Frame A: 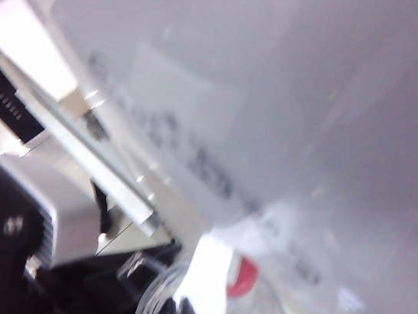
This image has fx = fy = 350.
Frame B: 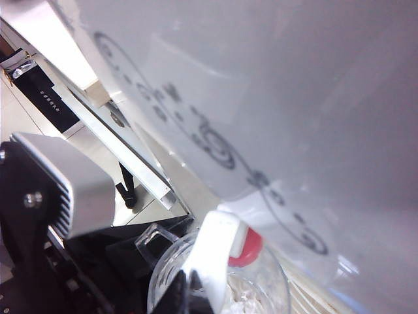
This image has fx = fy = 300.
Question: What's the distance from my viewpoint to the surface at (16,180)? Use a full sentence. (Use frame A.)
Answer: The range from the camera to the surface at (16,180) is 135 mm.

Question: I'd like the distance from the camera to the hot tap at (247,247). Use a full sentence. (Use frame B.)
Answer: The z-distance from the camera to the hot tap at (247,247) is 129 mm.

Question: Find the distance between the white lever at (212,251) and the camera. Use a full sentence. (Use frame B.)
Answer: The white lever at (212,251) lies at roughly 102 mm from the camera.

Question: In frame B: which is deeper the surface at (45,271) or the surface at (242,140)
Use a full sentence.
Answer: As for the surface at (45,271) and the surface at (242,140), the farther away is the surface at (45,271).

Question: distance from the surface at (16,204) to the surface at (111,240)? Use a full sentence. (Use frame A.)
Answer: The straight-line distance between the surface at (16,204) and the surface at (111,240) is 1013 mm.

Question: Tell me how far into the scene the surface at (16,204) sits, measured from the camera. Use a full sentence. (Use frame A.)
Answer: The camera sees the surface at (16,204) at a depth of 131 mm.

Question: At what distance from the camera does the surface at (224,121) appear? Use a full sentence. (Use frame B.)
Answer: As far as I can tell, the surface at (224,121) is 63 mm from the camera.

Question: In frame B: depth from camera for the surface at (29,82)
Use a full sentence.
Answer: The z-distance from the camera to the surface at (29,82) is 1259 mm.

